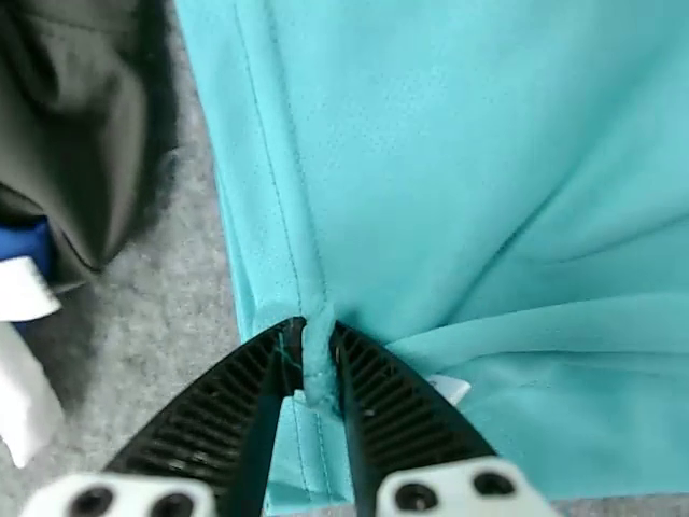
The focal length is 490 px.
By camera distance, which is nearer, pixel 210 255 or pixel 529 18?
pixel 529 18

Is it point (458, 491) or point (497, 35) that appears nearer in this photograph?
point (458, 491)

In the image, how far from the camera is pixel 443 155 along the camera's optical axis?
116 mm

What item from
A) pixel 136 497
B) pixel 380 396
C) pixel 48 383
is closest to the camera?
pixel 136 497

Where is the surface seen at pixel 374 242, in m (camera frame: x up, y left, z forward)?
(0.003, -0.011, 0.123)

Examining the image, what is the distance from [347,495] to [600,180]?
0.11 metres

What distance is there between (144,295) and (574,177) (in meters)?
0.12

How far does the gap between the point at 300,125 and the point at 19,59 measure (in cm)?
6.5

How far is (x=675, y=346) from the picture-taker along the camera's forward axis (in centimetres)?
12.2

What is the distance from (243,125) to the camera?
116 millimetres

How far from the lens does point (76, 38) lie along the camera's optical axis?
112mm

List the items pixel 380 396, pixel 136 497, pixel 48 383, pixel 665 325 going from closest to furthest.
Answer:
pixel 136 497 < pixel 380 396 < pixel 665 325 < pixel 48 383

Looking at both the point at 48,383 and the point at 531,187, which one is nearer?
the point at 531,187

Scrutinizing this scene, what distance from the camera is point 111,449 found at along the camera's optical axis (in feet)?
0.50

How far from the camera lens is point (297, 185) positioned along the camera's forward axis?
11.9cm

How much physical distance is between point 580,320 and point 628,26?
68 millimetres

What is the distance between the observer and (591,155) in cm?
11.4

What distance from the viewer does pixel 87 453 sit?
0.501 ft

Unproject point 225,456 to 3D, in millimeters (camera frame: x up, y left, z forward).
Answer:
(-34, 18, 84)

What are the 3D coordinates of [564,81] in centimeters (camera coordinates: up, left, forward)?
(3.8, -5.2, 10.9)

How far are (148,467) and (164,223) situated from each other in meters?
0.07

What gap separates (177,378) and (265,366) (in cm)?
4.6

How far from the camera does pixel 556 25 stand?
0.346 ft
